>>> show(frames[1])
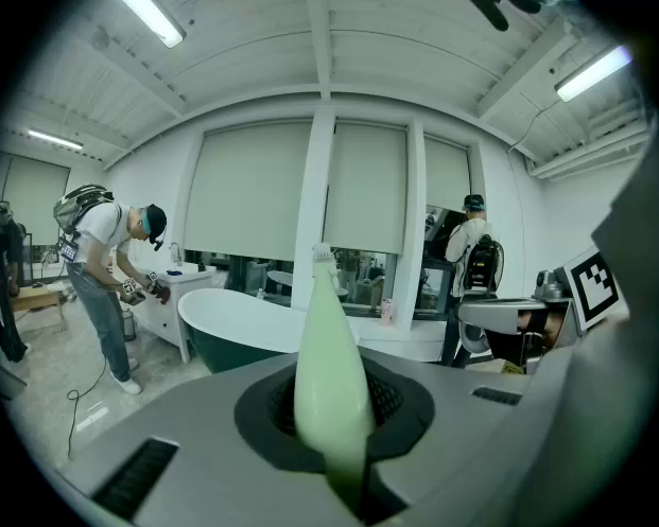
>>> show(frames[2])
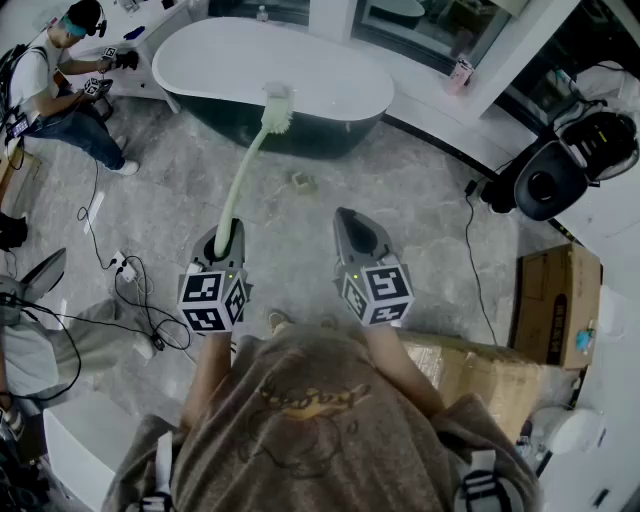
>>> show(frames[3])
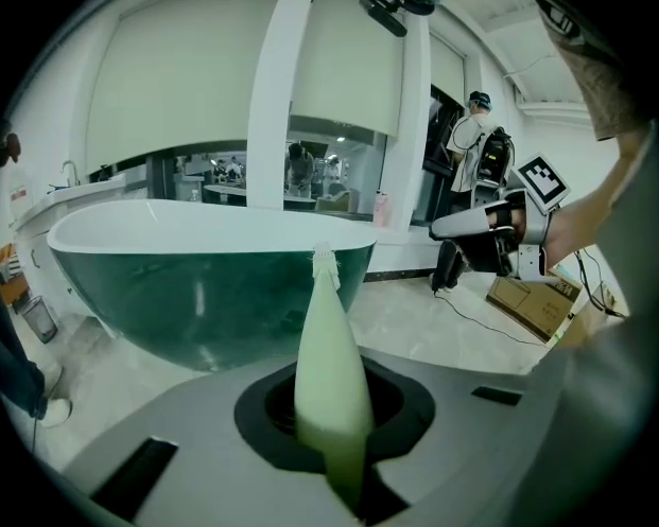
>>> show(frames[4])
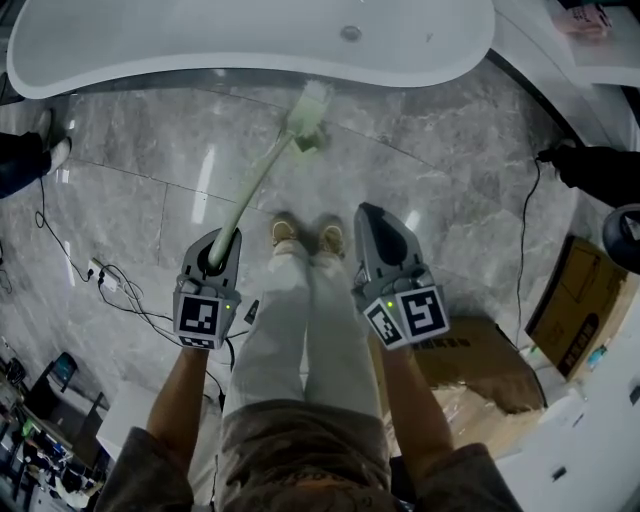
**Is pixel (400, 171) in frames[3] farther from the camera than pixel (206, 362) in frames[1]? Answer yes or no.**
Yes

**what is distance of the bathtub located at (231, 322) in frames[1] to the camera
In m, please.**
Around 1.21 metres

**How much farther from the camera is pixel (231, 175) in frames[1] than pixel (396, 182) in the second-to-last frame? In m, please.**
0.45 metres

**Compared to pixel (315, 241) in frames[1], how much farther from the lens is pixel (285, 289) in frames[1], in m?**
Around 0.50 metres

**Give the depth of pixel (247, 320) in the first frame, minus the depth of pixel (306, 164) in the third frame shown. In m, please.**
0.18 metres

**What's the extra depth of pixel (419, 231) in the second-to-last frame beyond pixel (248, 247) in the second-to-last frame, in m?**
Around 0.47 metres

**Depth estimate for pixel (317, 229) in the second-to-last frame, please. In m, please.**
Around 0.88 metres

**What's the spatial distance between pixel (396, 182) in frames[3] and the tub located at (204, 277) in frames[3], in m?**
Around 1.26 metres

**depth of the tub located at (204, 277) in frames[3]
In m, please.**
Around 0.29 metres

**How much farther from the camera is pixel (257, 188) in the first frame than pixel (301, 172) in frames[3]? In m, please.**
0.38 metres

